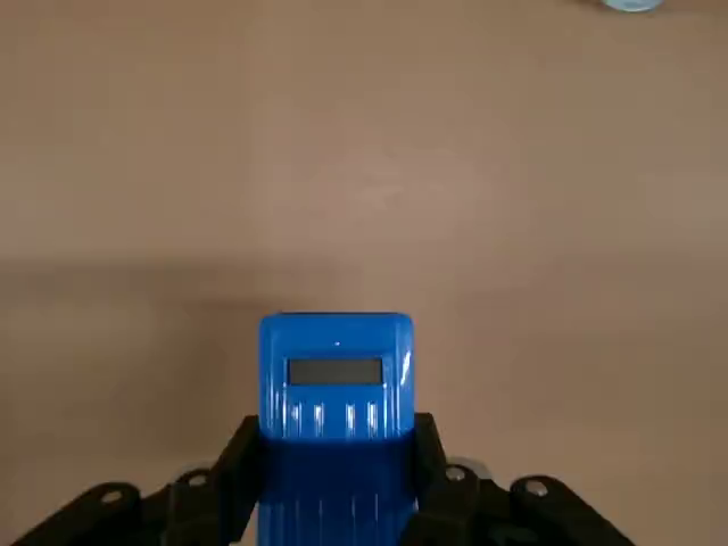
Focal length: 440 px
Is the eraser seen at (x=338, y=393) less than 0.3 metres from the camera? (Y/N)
Y
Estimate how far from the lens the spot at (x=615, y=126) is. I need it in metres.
0.364
